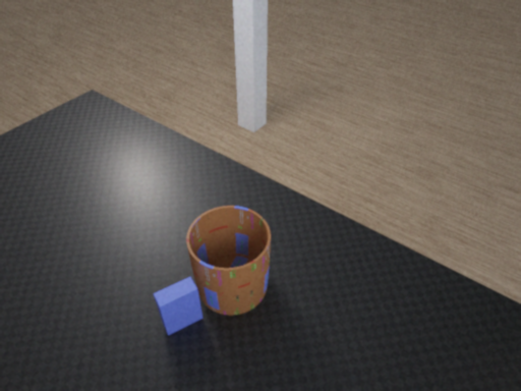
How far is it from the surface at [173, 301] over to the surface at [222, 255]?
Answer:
7 inches.
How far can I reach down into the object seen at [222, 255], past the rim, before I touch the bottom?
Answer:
5 inches.
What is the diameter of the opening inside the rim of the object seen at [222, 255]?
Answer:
5 inches.
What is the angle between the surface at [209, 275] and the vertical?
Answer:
1 degree.
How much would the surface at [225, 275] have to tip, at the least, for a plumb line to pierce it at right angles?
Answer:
90 degrees.
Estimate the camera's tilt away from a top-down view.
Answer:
46 degrees.
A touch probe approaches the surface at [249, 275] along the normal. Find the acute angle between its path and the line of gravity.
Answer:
89 degrees.
